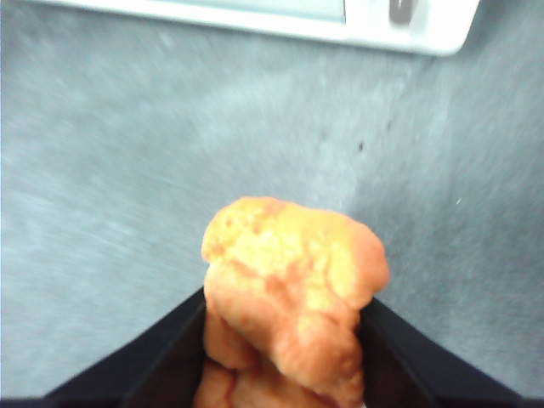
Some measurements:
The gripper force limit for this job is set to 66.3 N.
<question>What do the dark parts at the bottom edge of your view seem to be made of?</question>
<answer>They seem to be made of black plastic or rubber.</answer>
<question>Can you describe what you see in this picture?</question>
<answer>A lumpy orange object sits between my black gripper jaws above a grey surface, with part of a white-edged item at the top.</answer>
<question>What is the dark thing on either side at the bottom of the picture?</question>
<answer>Your gripper's jaws</answer>
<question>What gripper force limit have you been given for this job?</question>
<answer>The gripper force limit is 66.3 N.</answer>
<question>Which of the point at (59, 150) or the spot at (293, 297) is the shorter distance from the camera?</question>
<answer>The spot at (293, 297) is closest.</answer>
